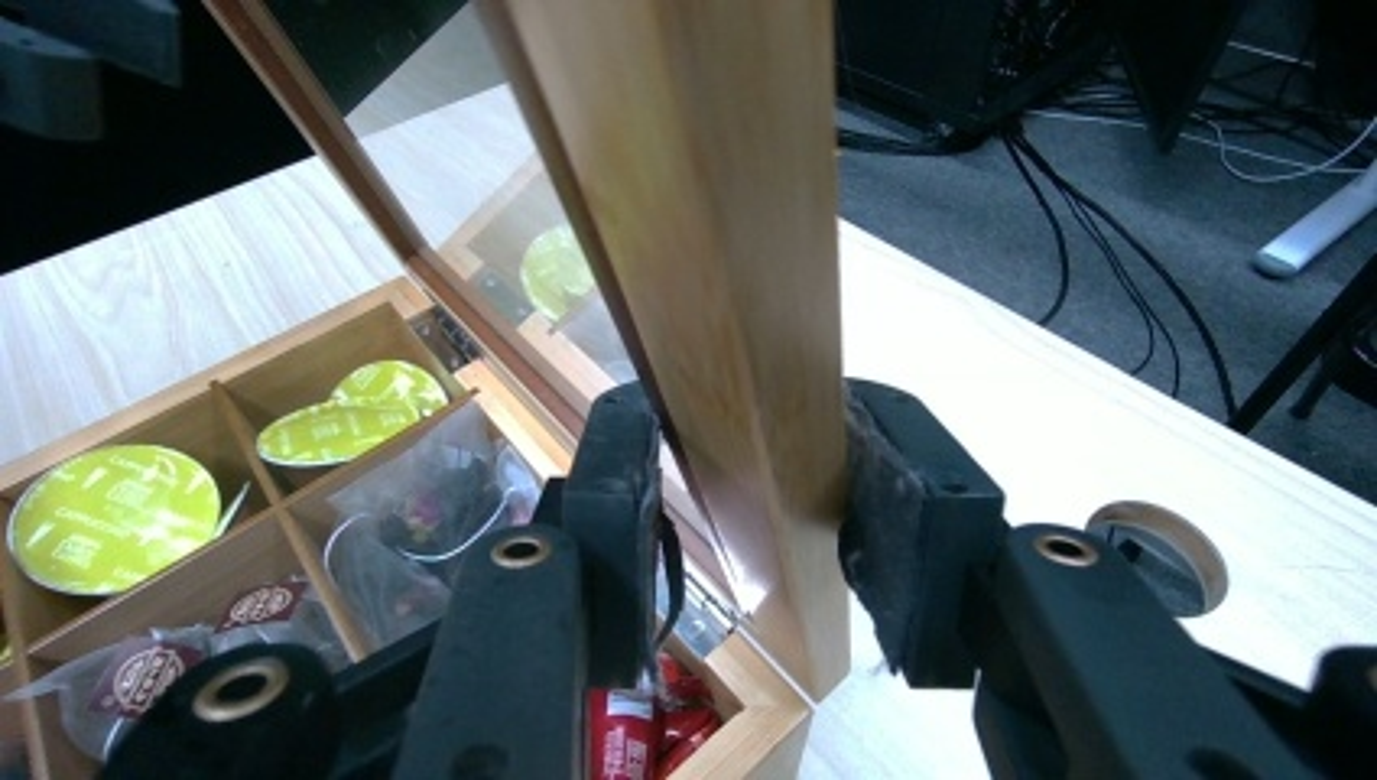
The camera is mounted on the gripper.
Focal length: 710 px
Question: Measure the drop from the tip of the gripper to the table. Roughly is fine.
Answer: 7 inches

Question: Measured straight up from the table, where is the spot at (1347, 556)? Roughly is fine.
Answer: 0 inches

